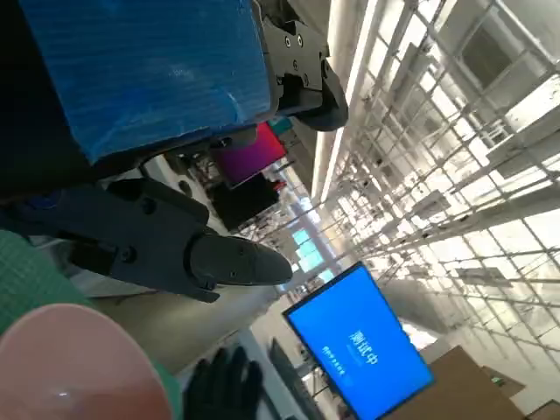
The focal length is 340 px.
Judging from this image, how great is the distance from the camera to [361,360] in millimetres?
1153

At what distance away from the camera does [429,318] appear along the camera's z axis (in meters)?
5.11

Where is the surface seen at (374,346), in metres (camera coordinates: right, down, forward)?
(0.324, 0.458, 1.161)

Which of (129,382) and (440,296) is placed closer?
(129,382)

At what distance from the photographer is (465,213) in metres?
4.01

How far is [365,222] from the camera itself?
5.84 meters

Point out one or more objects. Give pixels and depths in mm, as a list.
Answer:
- blue screen (359, 351): 1154 mm

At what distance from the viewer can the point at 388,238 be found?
5869 mm

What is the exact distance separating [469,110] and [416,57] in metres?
0.75

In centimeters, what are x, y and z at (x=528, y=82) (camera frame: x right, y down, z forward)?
(179.6, -93.1, 243.9)

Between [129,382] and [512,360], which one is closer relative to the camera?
[129,382]

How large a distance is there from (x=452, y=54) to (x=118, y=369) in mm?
3406

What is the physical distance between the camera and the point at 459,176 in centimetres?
380.6

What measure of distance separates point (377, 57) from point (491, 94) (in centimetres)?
156.4

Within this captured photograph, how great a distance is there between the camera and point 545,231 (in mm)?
3068

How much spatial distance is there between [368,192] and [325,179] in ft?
2.61

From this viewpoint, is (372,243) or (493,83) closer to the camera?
(493,83)

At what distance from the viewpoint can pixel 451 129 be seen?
3.47m
